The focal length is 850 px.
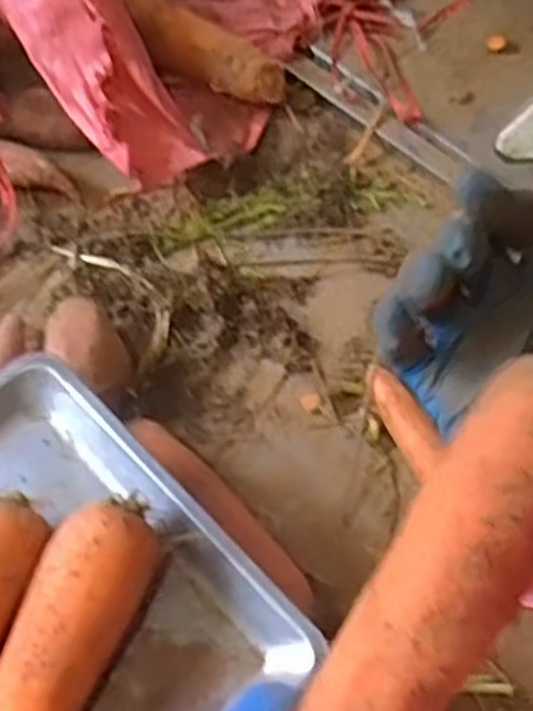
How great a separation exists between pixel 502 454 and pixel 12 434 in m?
0.31

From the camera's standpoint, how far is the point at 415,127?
0.67 m

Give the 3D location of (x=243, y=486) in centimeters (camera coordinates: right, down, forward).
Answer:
(-1.5, 8.7, 55.9)

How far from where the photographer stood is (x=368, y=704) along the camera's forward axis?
23.6 centimetres

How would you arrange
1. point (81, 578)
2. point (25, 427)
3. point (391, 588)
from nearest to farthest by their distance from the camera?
point (391, 588) < point (81, 578) < point (25, 427)

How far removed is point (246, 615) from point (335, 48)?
1.532ft

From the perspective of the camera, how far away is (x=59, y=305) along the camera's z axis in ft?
1.94

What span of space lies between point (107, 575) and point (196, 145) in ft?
1.18

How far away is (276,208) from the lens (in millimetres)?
645

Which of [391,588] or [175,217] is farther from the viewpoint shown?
[175,217]

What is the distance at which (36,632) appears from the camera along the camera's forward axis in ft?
1.26

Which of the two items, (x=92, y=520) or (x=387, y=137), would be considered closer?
(x=92, y=520)

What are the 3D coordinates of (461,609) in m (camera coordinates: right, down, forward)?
(0.057, 0.075, 0.241)

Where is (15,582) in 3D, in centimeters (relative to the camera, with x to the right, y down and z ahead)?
(-11.8, 10.7, 40.1)

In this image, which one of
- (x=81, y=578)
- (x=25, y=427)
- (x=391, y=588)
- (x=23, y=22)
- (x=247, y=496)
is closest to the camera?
(x=391, y=588)

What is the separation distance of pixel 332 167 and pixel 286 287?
0.11m

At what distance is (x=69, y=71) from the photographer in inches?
25.20

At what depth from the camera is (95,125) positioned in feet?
2.03

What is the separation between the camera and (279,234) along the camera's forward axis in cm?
64.1

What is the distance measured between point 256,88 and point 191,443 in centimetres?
27.7

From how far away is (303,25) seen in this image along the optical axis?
2.292 ft

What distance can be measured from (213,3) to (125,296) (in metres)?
0.27
